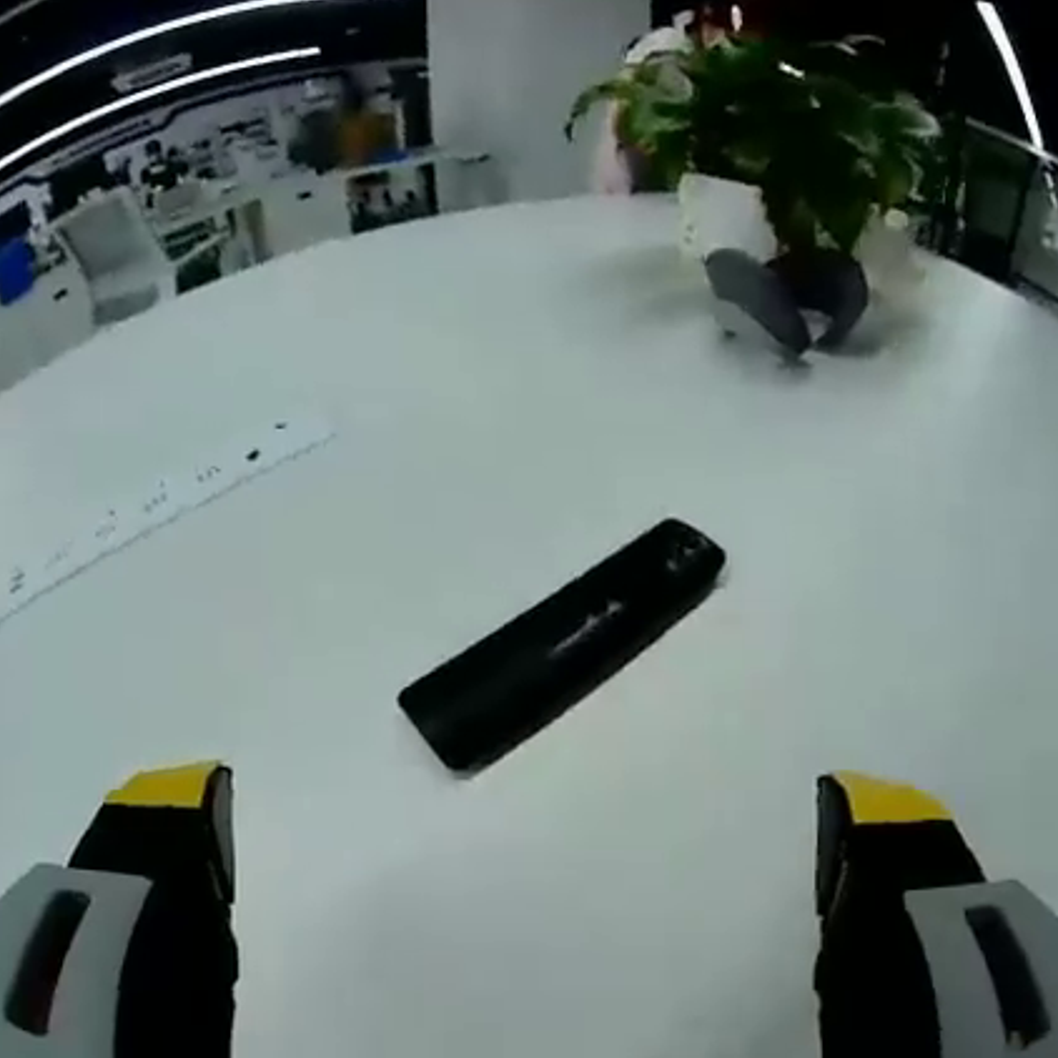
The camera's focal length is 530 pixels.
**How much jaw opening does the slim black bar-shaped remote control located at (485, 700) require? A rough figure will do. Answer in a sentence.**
The slim black bar-shaped remote control located at (485, 700) is approximately 4 cm in width.

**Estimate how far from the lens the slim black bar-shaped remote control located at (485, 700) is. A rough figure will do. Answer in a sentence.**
Seen from the camera, the slim black bar-shaped remote control located at (485, 700) lies at a depth of 19 cm.

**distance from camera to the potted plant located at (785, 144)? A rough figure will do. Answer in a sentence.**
The potted plant located at (785, 144) has a depth from the camera of 35 cm.

